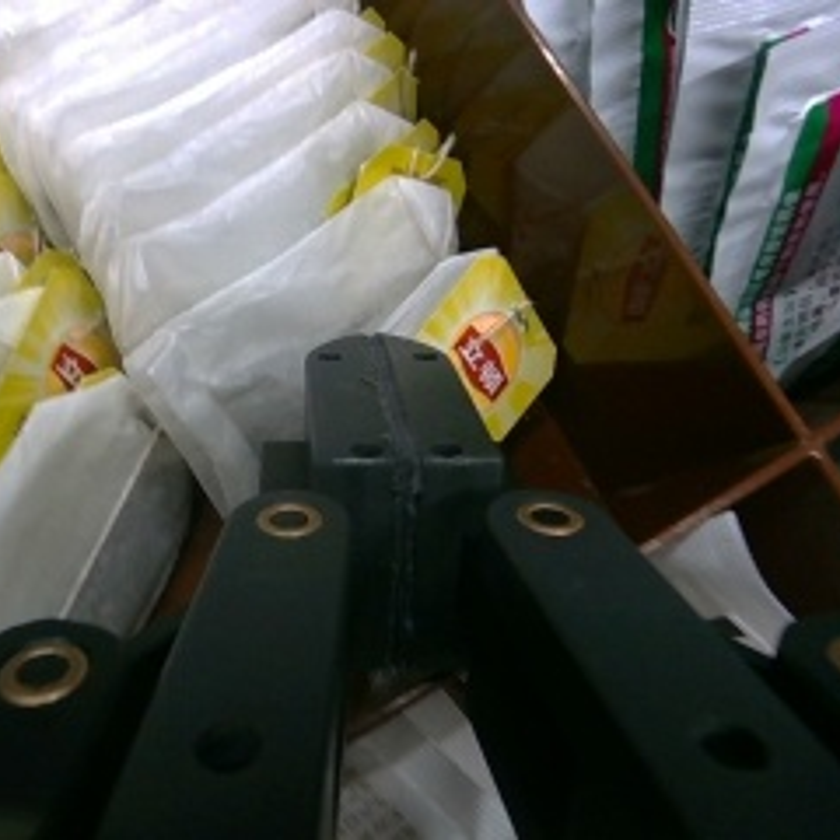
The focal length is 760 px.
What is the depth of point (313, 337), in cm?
10.7
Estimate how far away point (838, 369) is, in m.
0.113
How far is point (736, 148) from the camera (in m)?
0.099
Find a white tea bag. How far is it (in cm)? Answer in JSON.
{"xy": [278, 351], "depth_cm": 10.5}
